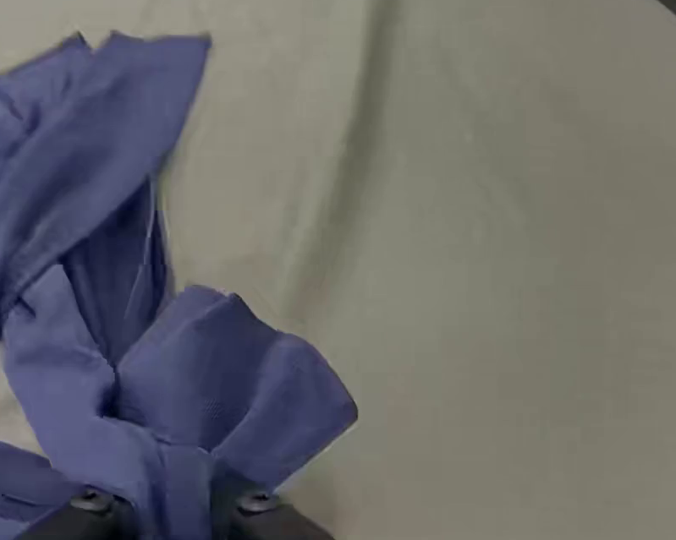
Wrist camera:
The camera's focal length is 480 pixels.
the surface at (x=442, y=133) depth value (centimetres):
29.0
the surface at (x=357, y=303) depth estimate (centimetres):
21.0
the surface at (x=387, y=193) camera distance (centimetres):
25.3
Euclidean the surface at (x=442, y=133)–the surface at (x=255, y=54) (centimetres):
14.8
